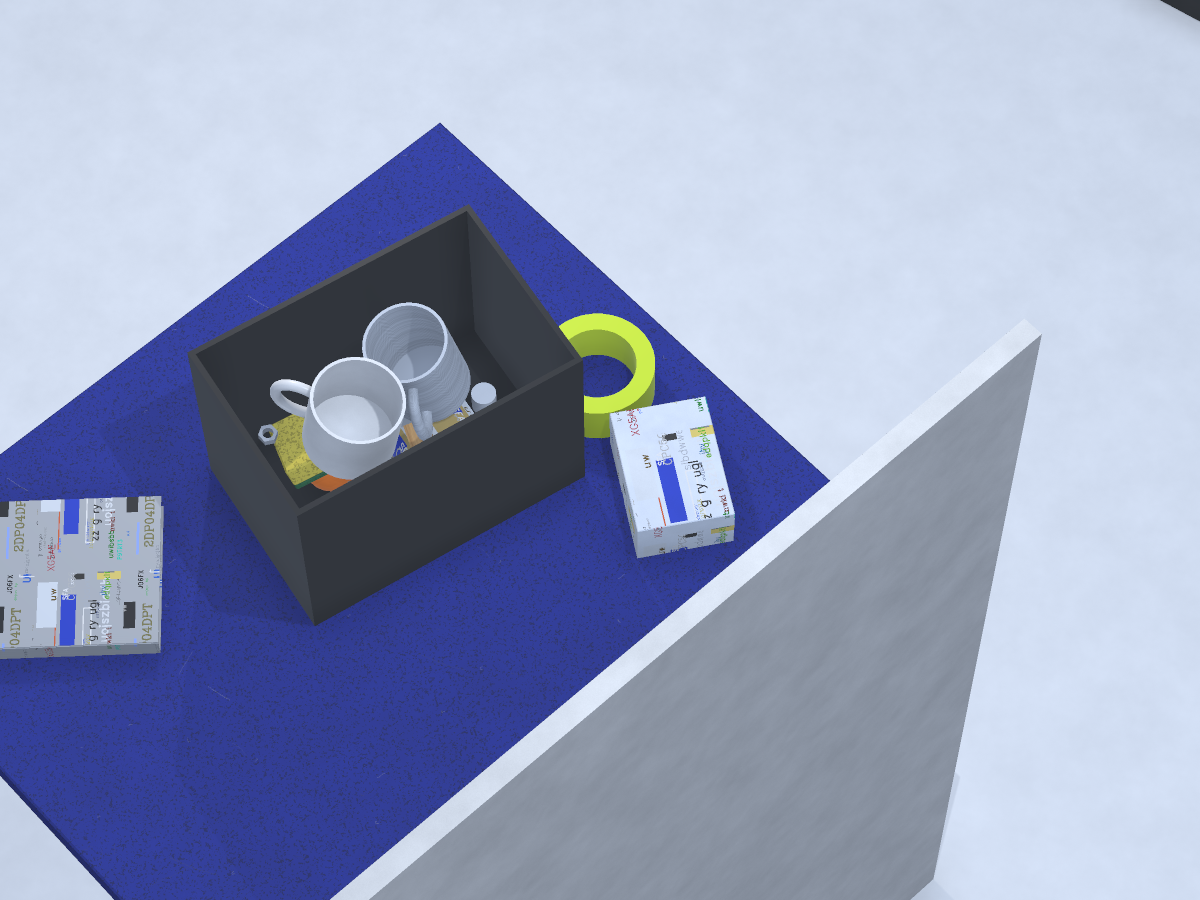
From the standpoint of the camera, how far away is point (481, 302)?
349.9 centimetres

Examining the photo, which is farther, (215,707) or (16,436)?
(16,436)

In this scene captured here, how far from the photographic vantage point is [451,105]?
4507 mm

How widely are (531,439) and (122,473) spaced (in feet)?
1.371

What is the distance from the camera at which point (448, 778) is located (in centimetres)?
334.4

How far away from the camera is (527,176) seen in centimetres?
445.5

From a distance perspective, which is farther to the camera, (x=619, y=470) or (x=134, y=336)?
(x=134, y=336)

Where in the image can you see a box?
(671, 477)

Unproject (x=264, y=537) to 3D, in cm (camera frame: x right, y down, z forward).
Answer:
(-31.6, 8.2, 342.6)

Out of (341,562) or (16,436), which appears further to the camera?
(16,436)

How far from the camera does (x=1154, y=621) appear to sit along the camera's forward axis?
415.7cm

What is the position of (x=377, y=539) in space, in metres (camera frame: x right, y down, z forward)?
(-0.205, 0.083, 3.353)

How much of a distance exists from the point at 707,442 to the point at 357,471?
355 millimetres

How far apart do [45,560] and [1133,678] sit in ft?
4.368

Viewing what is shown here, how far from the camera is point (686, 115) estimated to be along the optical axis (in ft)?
14.758

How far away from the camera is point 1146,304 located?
4.363 metres

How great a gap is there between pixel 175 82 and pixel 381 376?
1326mm

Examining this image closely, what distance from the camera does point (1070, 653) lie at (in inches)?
162.90

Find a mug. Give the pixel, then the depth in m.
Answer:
[348,415], 3.342 m
